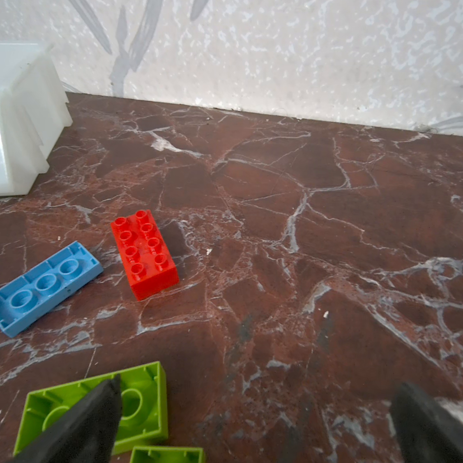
1. Which side of the red lego at column 149, row 264, left or right in the image, would need padding to protect it from a sideways knock against the blue brick at column 31, row 295?
Left.
2. If I drag the red lego at column 149, row 264 straight away from the blue brick at column 31, row 295, which way does it move in the image, left or right?
Right.
